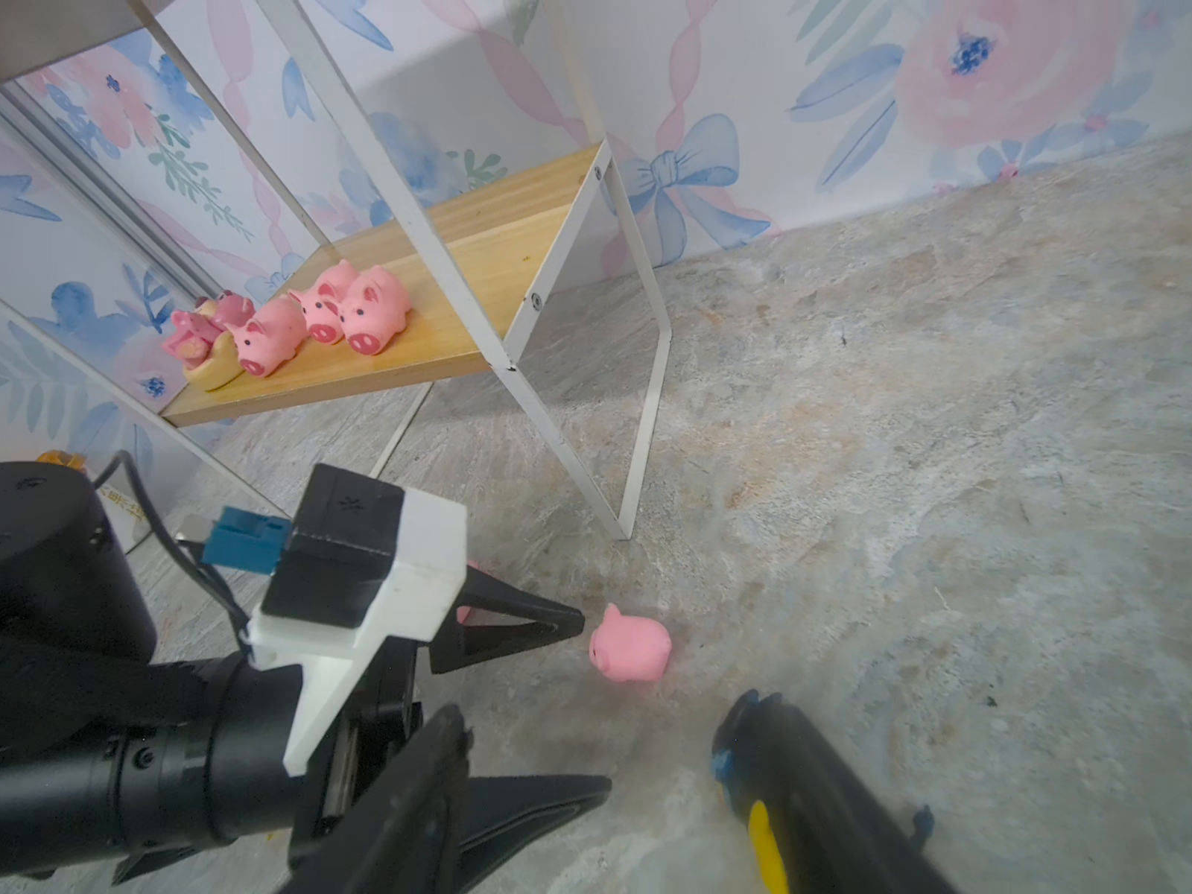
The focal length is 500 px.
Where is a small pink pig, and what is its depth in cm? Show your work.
Position in the image: (374, 308)
Endpoints: (346, 336), (400, 284)
Apparent size = sqrt((400 - 346)**2 + (336 - 284)**2) = 75 px
Physical size ~ 3.8 cm
Distance = focal length * physical size / apparent size = 500 * 3.8 / 75 = 25.3 cm
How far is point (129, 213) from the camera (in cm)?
65.1
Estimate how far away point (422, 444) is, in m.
0.499
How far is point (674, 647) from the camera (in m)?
0.278
